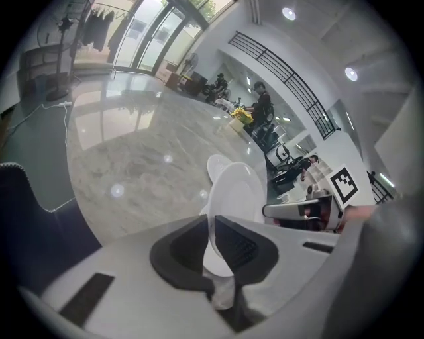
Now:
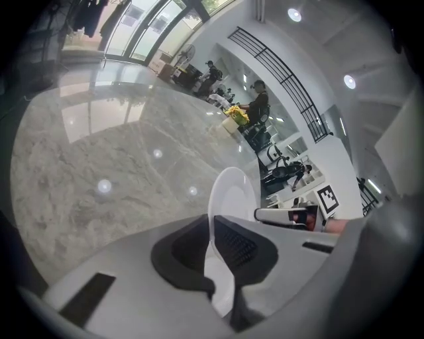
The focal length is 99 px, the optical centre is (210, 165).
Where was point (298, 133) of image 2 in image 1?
[305, 131]
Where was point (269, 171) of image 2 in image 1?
[279, 171]
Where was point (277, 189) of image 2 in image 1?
[287, 189]
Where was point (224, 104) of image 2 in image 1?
[230, 108]
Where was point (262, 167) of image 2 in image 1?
[271, 167]
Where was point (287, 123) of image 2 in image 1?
[294, 122]
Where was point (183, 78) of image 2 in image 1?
[189, 85]
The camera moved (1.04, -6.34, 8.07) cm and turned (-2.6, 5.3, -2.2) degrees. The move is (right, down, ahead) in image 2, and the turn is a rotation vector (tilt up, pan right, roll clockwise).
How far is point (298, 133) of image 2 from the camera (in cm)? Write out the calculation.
Match in image 1: (305, 131)
Lens distortion: too large to triangulate
Estimated depth ≈ 339.9 cm
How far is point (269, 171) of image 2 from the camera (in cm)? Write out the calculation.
Match in image 1: (279, 171)
Lens distortion: too large to triangulate
Estimated depth ≈ 367.9 cm
